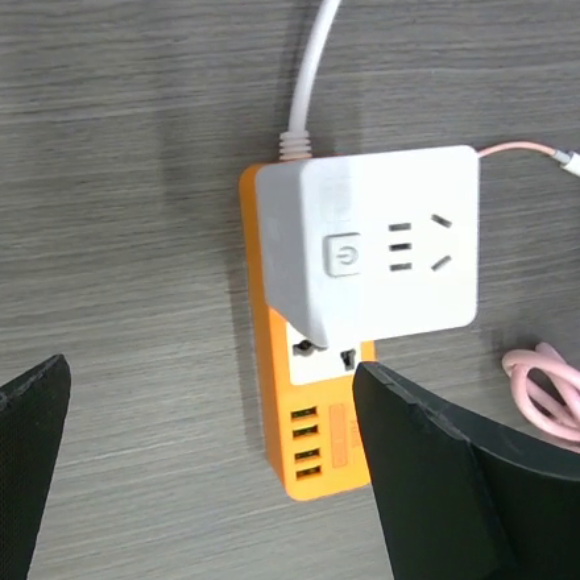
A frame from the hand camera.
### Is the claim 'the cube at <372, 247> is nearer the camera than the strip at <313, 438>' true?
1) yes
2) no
1

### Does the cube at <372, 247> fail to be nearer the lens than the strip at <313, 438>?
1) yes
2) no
2

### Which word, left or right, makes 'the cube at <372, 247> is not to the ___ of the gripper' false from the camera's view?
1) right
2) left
1

